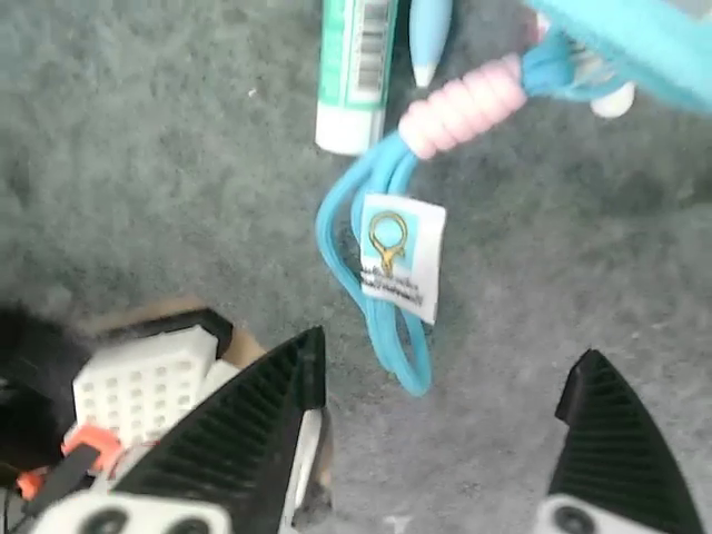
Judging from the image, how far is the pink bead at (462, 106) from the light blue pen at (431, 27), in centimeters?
About 2.1 cm.
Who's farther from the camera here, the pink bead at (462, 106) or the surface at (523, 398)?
The surface at (523, 398) is the more distant one.
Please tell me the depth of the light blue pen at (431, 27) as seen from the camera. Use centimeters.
I'd estimate 12.6 cm.
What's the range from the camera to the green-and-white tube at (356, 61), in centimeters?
Looks like 13.1 cm.
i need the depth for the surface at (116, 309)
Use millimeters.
Close to 198 mm.
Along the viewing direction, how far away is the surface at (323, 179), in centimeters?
About 16.5 cm from the camera.
